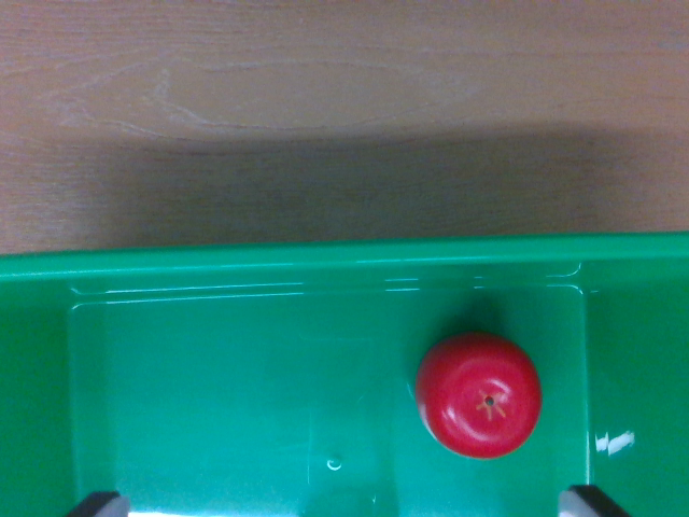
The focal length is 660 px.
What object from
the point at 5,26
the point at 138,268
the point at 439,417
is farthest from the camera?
the point at 5,26

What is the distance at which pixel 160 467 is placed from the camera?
0.441 m

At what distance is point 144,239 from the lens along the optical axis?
44.0 cm

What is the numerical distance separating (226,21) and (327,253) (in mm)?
209

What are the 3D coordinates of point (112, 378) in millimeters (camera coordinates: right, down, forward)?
(-156, 75, 438)

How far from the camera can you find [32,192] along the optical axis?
43.7cm

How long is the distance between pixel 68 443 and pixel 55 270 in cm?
17.8

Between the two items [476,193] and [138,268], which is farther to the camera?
[476,193]

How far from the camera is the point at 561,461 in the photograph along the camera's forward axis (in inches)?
17.58

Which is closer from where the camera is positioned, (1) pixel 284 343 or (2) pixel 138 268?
(2) pixel 138 268

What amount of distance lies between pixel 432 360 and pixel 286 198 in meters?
0.144

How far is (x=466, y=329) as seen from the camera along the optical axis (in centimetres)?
44.3

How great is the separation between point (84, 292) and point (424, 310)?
22.4 centimetres

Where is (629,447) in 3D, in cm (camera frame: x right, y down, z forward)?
(17.1, 11.1, 40.6)

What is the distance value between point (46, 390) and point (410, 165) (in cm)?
27.2

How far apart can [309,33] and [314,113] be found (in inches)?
2.04

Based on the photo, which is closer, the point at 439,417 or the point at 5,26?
the point at 439,417

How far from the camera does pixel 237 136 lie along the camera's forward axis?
0.439m

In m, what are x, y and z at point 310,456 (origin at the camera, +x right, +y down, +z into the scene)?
(-0.026, 0.128, 0.444)

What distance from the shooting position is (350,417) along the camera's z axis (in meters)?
0.444

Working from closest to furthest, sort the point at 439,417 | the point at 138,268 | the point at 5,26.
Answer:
the point at 138,268 → the point at 439,417 → the point at 5,26

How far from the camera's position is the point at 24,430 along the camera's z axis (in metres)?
0.386

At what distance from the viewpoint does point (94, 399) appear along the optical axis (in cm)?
43.8
